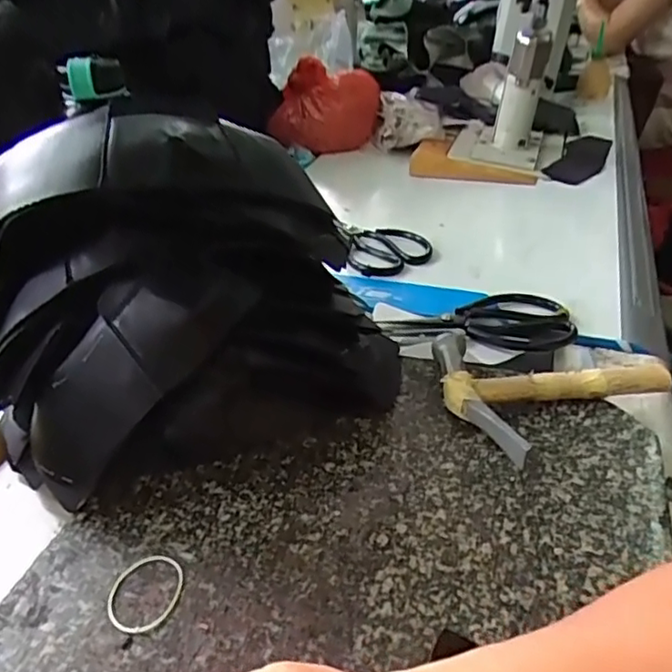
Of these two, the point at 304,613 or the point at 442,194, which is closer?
the point at 304,613

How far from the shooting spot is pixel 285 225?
415 mm

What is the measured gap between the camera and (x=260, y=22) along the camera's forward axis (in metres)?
1.08

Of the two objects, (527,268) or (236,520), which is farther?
(527,268)

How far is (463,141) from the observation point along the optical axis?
3.104ft

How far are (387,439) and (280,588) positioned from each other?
0.14 metres

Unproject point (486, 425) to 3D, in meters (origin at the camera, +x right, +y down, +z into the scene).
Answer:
(0.112, 0.067, 0.462)

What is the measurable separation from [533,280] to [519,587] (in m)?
0.80

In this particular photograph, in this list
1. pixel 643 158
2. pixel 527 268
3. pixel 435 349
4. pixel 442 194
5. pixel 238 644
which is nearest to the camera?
pixel 238 644

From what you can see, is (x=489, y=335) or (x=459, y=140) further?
(x=459, y=140)

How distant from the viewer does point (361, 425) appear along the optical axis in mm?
485

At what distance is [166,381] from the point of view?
386 mm

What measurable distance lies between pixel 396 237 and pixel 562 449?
0.37 metres

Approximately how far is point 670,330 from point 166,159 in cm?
102.2

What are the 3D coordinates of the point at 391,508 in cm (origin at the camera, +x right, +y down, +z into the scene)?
(3.7, 11.7, 41.8)

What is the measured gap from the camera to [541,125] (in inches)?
37.69

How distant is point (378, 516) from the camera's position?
413mm

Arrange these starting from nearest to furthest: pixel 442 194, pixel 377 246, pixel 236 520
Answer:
pixel 236 520, pixel 377 246, pixel 442 194

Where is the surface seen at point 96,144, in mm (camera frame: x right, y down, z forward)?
(-147, -117, 378)

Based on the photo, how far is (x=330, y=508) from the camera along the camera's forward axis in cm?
42.1

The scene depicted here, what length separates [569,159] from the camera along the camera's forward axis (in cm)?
92.1

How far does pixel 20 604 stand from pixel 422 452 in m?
0.28

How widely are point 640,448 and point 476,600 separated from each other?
18.1 cm
